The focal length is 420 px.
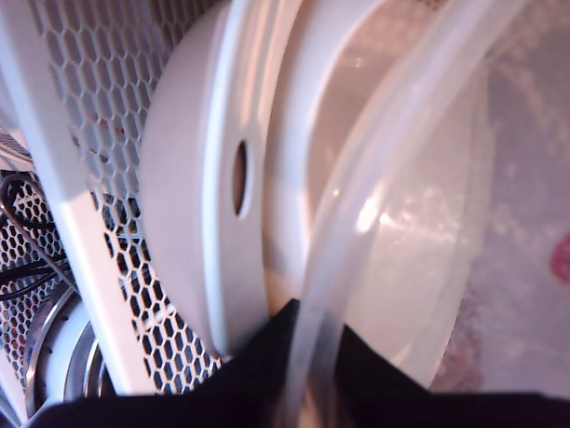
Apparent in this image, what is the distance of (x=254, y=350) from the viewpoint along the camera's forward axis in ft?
0.318

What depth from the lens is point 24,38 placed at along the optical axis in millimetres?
167

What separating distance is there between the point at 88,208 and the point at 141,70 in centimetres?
7.2

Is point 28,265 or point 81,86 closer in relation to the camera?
point 81,86

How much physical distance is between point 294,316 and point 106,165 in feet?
0.424

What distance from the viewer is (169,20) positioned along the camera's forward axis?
8.79 inches

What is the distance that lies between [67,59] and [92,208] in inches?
2.51

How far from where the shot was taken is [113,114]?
0.657 ft

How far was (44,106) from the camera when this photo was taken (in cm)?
17.5

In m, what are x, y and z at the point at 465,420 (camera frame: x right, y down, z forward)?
(0.023, 0.026, 0.052)

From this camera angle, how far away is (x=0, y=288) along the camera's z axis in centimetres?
44.5

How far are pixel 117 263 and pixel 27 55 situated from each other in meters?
0.098

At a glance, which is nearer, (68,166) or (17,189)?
(68,166)

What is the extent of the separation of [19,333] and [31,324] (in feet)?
0.138

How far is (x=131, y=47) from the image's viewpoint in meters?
0.207

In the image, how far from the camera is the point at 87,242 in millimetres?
196

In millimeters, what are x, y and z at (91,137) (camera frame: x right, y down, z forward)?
(-86, -34, 193)

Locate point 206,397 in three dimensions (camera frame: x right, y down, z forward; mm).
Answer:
(-11, 26, 60)

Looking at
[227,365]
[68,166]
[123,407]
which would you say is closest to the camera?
[123,407]

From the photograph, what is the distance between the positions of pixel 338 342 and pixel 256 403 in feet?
0.102

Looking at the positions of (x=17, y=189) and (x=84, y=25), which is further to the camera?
(x=17, y=189)

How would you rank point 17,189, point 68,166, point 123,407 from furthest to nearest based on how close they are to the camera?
point 17,189 > point 68,166 > point 123,407

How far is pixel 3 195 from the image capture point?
1.429 ft
